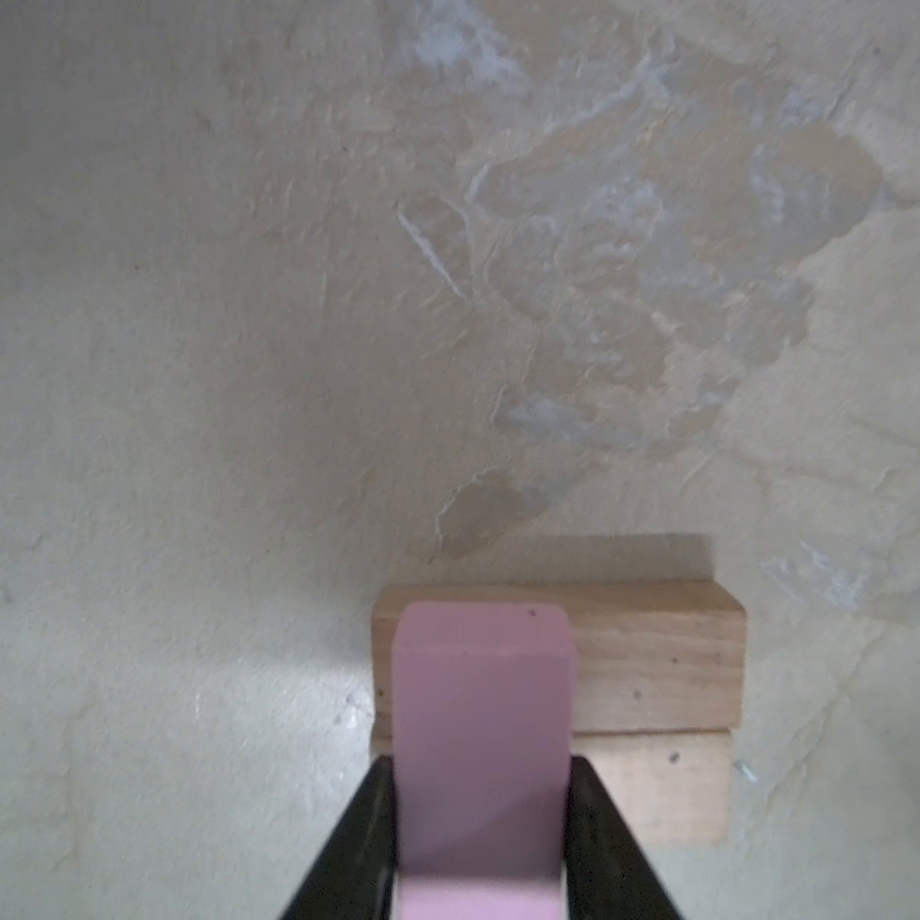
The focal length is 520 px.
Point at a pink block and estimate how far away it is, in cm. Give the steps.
Location: (483, 659)
Opposite edges: (395, 760), (570, 760)
Size in pixels = 570 - 395 = 175 px
True size ≈ 2.8 cm
Depth = focal length × true size / size in pixels = 520 × 2.8 / 175 = 8.3 cm
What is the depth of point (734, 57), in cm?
10.3
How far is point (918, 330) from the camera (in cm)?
11.0
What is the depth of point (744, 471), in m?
0.114
